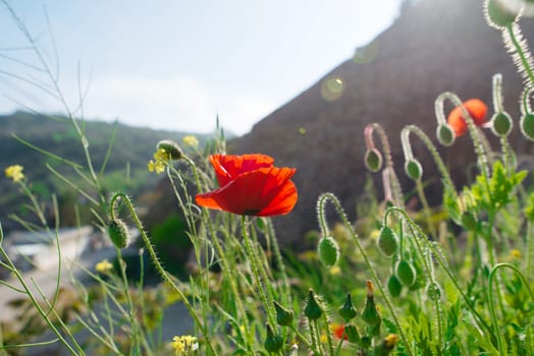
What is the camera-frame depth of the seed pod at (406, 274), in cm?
38.0
